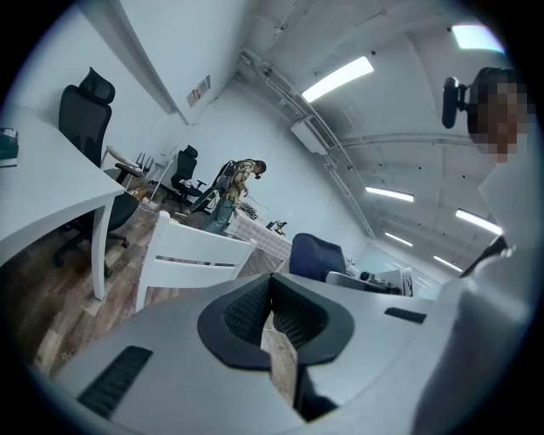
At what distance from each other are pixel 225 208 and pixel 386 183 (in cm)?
425.3

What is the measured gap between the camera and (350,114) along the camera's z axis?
1.825 metres

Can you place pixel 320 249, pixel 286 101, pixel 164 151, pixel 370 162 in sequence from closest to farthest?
1. pixel 320 249
2. pixel 164 151
3. pixel 286 101
4. pixel 370 162

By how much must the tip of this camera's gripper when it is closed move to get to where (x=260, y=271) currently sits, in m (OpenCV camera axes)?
(-0.171, 0.908, 1.926)

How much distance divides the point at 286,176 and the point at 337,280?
10.254ft

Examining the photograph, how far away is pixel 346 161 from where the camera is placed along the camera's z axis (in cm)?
316.4

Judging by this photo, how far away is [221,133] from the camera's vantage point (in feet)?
7.518

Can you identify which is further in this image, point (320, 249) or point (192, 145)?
point (192, 145)

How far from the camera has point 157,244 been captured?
0.244m

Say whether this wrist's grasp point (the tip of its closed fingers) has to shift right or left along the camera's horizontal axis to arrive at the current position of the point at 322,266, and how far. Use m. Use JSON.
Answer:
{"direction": "right", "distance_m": 0.066}

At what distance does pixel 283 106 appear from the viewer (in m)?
2.420

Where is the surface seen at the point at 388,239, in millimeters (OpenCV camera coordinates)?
(5310, 1124, 4488)

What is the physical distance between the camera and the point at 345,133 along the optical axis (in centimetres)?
236.3

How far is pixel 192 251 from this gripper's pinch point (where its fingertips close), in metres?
0.313

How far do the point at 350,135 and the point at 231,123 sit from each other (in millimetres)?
2584

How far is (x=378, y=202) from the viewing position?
398.9 centimetres

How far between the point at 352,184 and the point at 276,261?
3.294 m

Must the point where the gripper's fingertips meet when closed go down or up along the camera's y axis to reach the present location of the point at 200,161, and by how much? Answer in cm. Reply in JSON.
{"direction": "up", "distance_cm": 112.9}

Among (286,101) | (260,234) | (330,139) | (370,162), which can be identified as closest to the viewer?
(260,234)

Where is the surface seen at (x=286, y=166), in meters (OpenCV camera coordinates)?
(0.384, -1.152, 3.002)

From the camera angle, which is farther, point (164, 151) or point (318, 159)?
point (318, 159)

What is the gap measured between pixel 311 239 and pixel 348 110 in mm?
2898

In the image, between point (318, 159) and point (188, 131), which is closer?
point (188, 131)

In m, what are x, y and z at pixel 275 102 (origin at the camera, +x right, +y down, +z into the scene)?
(0.126, -2.526, 2.351)

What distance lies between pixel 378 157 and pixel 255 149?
9.774ft

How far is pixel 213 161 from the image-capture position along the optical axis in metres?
2.400

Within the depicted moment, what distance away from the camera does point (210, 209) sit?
8.459ft
